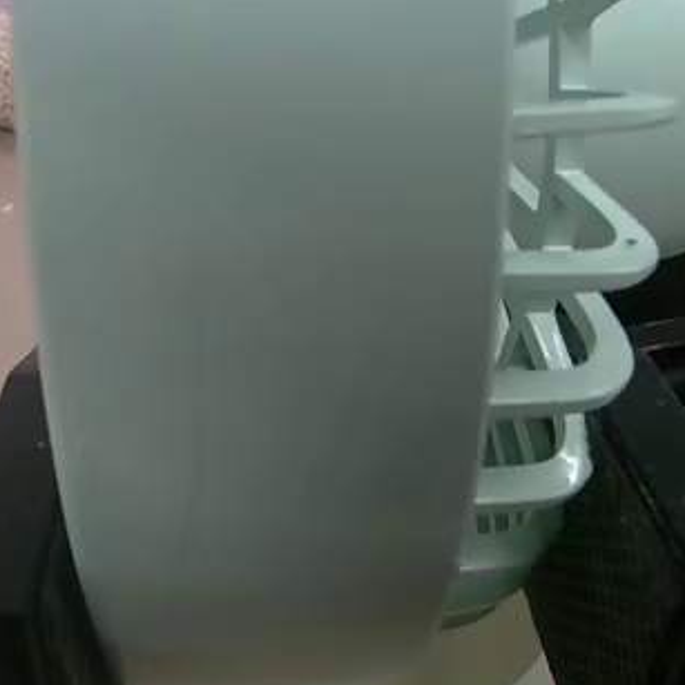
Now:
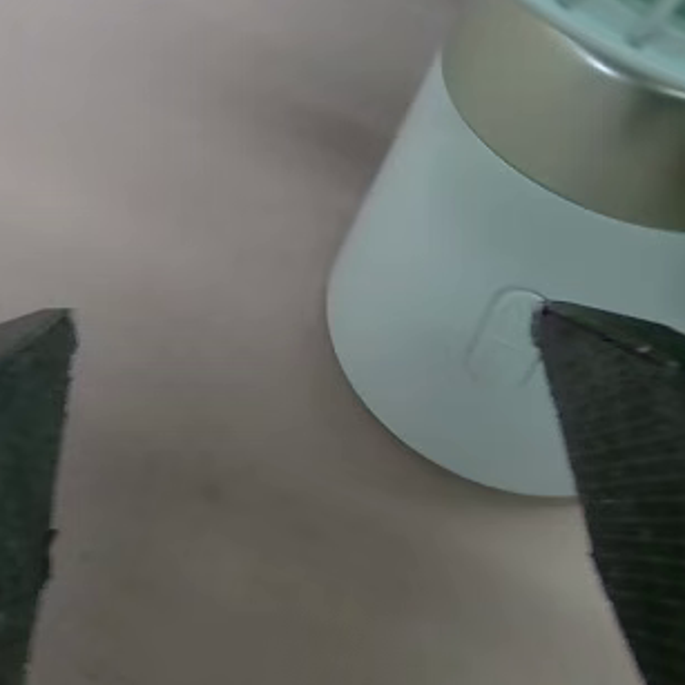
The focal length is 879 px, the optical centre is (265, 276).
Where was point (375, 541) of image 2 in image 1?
out of view
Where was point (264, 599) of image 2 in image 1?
out of view
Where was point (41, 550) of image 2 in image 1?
on the gripper
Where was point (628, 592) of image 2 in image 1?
on the gripper
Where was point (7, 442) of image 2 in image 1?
on the gripper
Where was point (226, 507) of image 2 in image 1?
out of view
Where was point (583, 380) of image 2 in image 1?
on the gripper
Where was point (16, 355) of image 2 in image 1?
on the gripper
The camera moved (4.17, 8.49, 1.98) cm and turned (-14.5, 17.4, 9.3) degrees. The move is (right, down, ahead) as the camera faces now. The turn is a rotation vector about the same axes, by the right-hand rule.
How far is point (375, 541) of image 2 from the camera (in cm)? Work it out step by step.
In image 1: out of view, so can't triangulate
Estimated depth ≈ 15.5 cm
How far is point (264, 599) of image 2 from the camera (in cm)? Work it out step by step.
In image 1: out of view, so can't triangulate
Estimated depth ≈ 14.2 cm
